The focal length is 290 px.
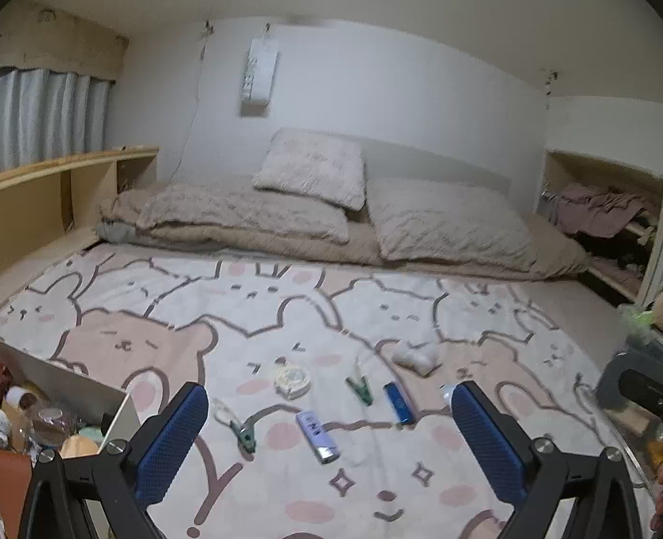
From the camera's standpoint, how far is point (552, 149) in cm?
116.8

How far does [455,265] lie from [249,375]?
0.77 meters

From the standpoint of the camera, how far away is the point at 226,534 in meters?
0.17

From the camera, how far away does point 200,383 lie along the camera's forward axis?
1.217ft

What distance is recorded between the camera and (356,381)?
1.356 ft

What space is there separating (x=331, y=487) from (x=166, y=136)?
1.41 m

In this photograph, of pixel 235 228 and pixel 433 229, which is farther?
pixel 433 229

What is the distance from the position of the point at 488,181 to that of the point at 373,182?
2.129 feet

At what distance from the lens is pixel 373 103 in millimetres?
1114

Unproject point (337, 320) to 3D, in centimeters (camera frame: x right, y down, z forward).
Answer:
(1.3, 10.0, 56.8)

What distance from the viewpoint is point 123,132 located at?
102.6 centimetres

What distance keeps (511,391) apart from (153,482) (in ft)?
1.76

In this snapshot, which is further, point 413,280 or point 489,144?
point 489,144

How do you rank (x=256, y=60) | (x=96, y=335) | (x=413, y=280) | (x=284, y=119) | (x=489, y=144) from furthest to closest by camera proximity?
(x=489, y=144) > (x=284, y=119) > (x=256, y=60) > (x=413, y=280) > (x=96, y=335)

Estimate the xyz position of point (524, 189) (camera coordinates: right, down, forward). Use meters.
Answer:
(1.052, -0.469, 1.311)

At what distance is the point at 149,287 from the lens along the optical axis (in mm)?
579

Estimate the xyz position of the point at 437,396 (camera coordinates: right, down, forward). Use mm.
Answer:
(166, 193, 401)

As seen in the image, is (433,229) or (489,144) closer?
(433,229)

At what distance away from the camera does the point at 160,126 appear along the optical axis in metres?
1.05

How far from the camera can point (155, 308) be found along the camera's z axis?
51.9 centimetres

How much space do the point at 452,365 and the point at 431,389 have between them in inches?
3.54

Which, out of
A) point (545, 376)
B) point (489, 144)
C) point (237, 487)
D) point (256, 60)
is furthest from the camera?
point (489, 144)

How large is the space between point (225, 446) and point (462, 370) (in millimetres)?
410
